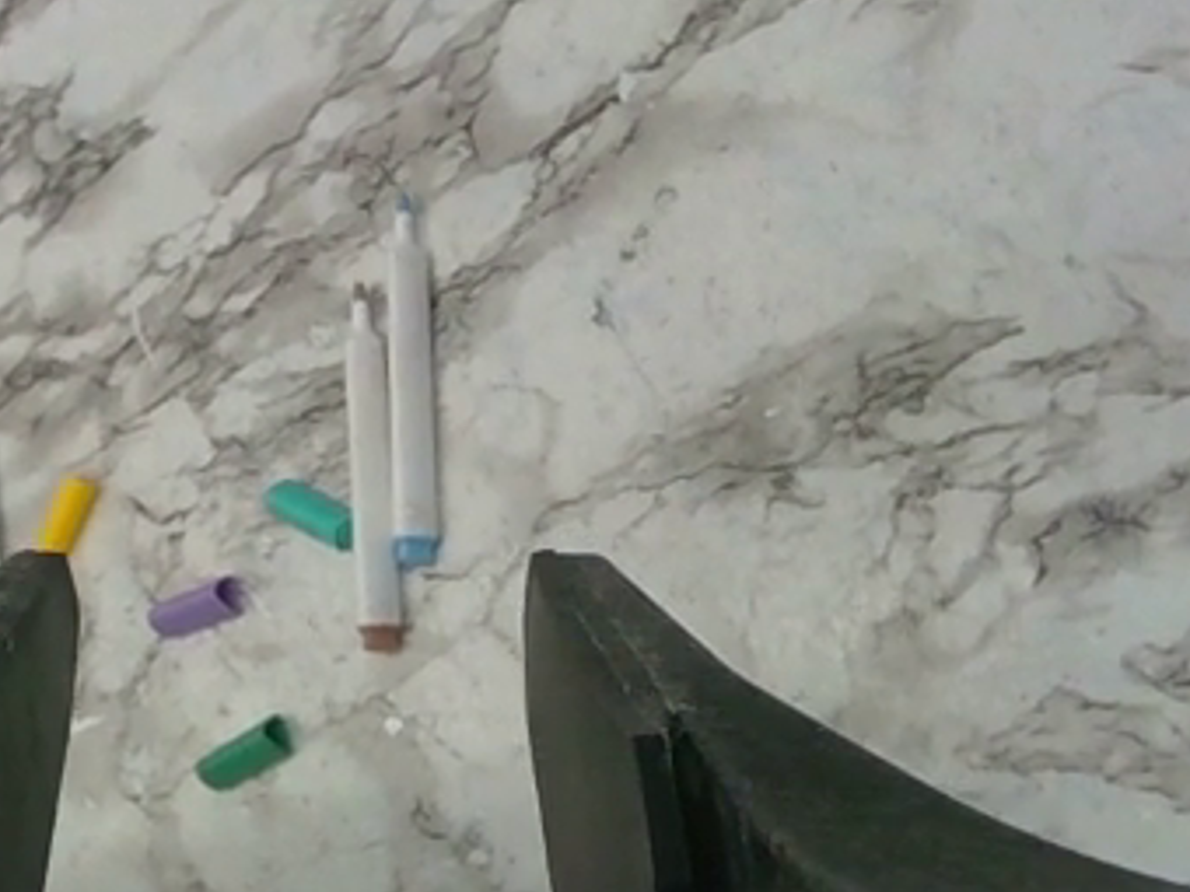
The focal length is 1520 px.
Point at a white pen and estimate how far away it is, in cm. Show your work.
Location: (376, 564)
Opposite edges: (359, 291), (380, 651)
Span in the image = sqrt((380 - 359)**2 + (651 - 291)**2) = 361 px
True span ~ 10.9 cm
Depth = focal length * true span / span in the image = 1520 * 10.9 / 361 = 45.9 cm
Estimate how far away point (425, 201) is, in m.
0.464
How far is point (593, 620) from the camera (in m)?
0.120
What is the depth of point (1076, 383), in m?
0.342
